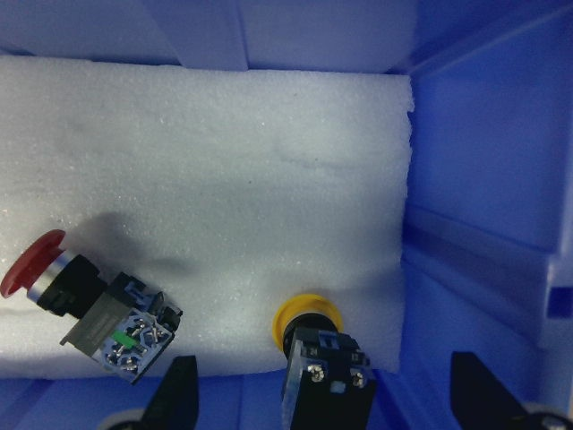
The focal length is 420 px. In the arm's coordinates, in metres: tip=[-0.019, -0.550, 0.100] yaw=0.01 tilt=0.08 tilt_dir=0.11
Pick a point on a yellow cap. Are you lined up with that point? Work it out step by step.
Yellow cap: pixel (305, 304)
Spot straight below the gripper: (316, 350)
Gap right in the image ≈ 0.001 m
Gap up in the image ≈ 0.003 m
Image right, in the arm's axes = (cos(yaw), sin(yaw)) = (cos(0.01), sin(0.01)) = (1.000, 0.010)
Image up, in the arm's axes = (-sin(yaw), cos(yaw)) = (-0.010, 1.000)
Move = gap right * image right + gap up * image up = 0.001 * (1.000, 0.010) + 0.003 * (-0.010, 1.000) = (0.001, 0.003) m
Target = tip + move = (-0.019, -0.550) + (0.001, 0.003) = (-0.018, -0.547) m
Length of the move = sqrt(0.001^2 + 0.003^2) = 0.003 m
Lined up (within 0.02 m)? 0.003 < 0.02, so yes
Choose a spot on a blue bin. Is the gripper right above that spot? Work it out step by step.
Blue bin: pixel (488, 221)
Spot straight below the gripper: (316, 350)
Gap right in the image ≈ 0.068 m
Gap up in the image ≈ 0.053 m
Image right, in the arm's axes = (cos(yaw), sin(yaw)) = (cos(0.01), sin(0.01)) = (1.000, 0.010)
Image up, in the arm's axes = (-sin(yaw), cos(yaw)) = (-0.010, 1.000)
Move = gap right * image right + gap up * image up = 0.068 * (1.000, 0.010) + 0.053 * (-0.010, 1.000) = (0.067, 0.054) m
Target = tip + move = (-0.019, -0.550) + (0.067, 0.054) = (0.048, -0.496) m
Length of the move = sqrt(0.067^2 + 0.054^2) = 0.086 m
Lined up (within 0.02 m)? 0.086 >= 0.02, so no
